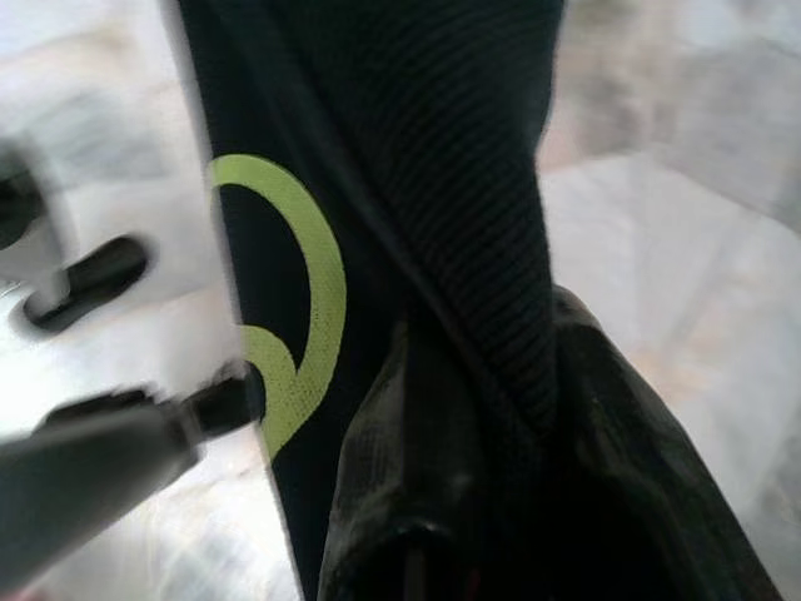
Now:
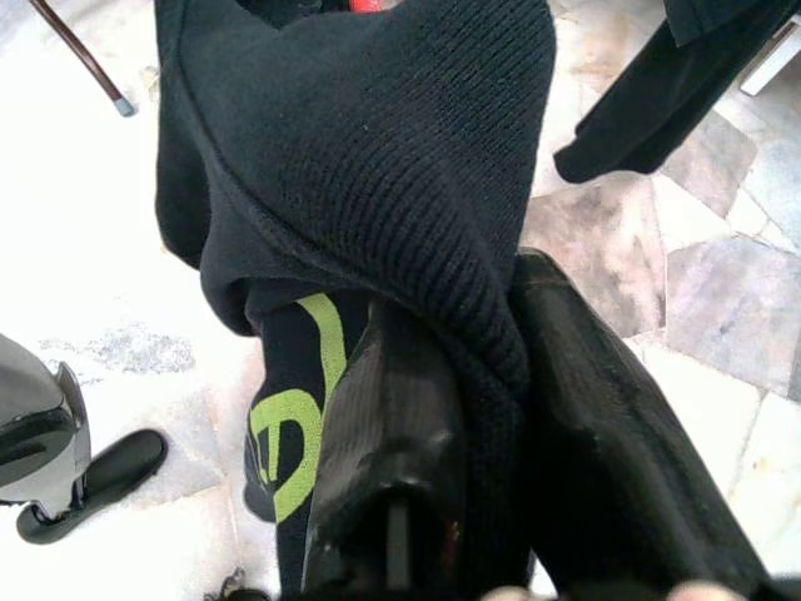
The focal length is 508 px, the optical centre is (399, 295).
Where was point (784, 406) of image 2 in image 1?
[769, 225]
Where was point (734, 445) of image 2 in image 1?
[710, 261]
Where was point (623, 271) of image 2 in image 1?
[626, 80]
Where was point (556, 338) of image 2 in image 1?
on the gripper
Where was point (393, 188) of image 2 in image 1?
moved
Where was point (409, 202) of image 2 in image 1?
moved
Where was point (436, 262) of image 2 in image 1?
moved
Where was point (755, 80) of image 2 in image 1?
out of view
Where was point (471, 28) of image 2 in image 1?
out of view
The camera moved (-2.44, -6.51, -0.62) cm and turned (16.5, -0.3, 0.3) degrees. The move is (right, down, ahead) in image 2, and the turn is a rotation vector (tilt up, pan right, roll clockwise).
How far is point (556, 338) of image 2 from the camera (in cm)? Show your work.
Match in image 1: it moves with the camera, so can't triangulate
Depth ≈ 6.3 cm
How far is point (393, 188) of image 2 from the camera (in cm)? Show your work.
Match in image 1: it moved, so can't triangulate
Depth ≈ 6.2 cm
